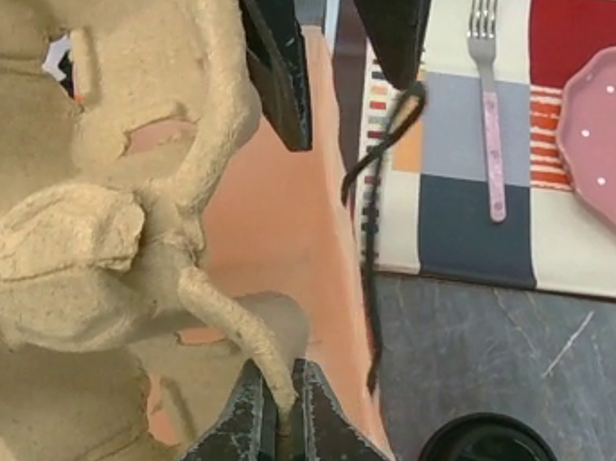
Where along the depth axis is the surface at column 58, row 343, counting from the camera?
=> approximately 139 millimetres
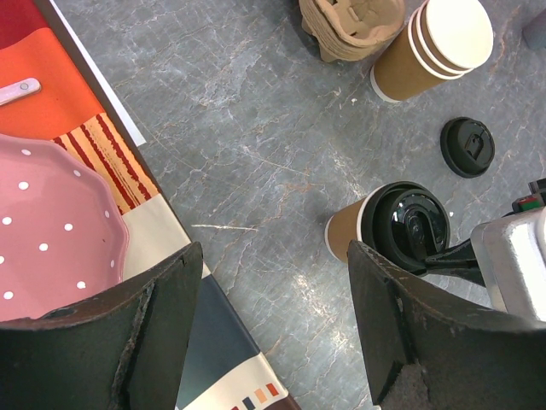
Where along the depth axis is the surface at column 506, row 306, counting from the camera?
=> approximately 129 millimetres
